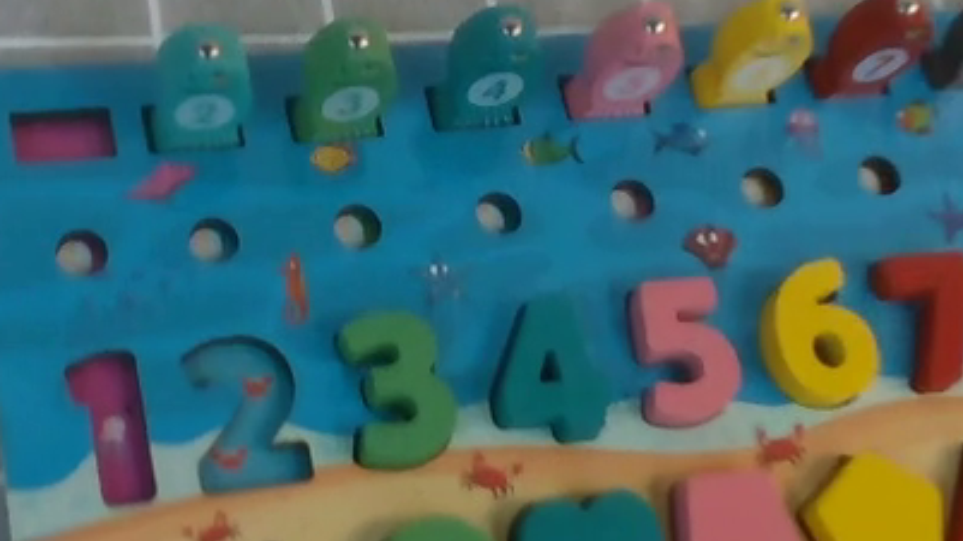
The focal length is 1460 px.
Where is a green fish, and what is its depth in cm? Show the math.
Position in the image: (337, 78)
Opposite edges: (302, 76), (398, 90)
Apparent size = √((398 - 302)² + (90 - 76)²) = 97 px
Real size ≈ 2.4 cm
Depth = focal length × real size / apparent size = 1460 × 2.4 / 97 = 36.1 cm
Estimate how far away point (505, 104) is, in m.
0.396
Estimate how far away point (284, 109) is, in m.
0.389
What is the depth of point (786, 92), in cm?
42.3
